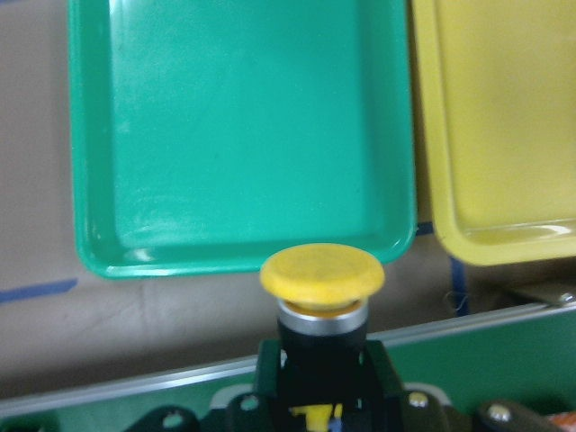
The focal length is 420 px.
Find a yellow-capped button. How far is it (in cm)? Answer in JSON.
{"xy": [319, 276], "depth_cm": 13.1}
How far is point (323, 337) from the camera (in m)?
0.128
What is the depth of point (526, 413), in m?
0.104
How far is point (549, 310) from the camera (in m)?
0.262
